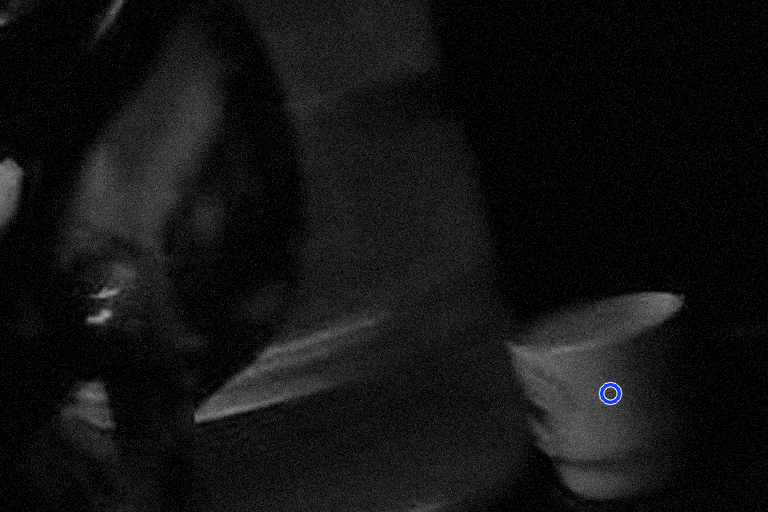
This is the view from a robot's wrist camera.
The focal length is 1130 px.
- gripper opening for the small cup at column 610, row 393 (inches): 3.1
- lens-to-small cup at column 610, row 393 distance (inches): 20.4
